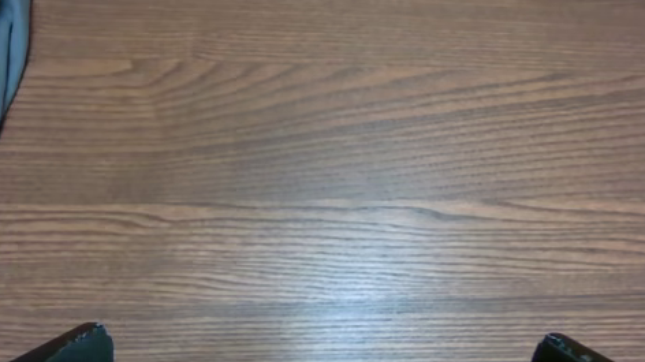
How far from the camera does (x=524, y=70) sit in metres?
0.389

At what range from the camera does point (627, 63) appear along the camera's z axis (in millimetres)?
404

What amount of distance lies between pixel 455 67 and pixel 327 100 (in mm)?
118

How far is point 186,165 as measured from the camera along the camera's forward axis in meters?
0.325

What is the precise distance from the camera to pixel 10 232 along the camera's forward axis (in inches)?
11.65

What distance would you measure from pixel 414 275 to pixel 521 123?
0.532 feet

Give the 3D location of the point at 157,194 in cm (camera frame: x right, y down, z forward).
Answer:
(-11.7, 1.0, 31.5)

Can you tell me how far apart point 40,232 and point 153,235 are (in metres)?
0.075

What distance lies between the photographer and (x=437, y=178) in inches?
13.43

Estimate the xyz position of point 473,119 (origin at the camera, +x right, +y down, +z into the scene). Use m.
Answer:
(0.124, -0.050, 0.365)

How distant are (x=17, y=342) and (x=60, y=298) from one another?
34 mm

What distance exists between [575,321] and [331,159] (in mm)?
210

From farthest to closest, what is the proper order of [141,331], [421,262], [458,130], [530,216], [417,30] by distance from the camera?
[417,30]
[458,130]
[530,216]
[421,262]
[141,331]

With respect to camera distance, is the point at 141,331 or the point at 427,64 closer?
the point at 141,331

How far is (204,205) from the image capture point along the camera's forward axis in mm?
315

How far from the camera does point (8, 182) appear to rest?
30.9 centimetres

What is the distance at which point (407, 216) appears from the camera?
1.072 feet

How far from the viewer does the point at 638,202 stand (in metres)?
0.349

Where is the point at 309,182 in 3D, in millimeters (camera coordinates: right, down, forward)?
(-10, 1, 330)

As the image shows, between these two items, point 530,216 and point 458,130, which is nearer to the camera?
point 530,216

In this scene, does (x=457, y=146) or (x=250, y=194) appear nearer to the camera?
(x=250, y=194)

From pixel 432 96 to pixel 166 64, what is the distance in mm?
218

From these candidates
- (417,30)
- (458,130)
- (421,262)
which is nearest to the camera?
(421,262)
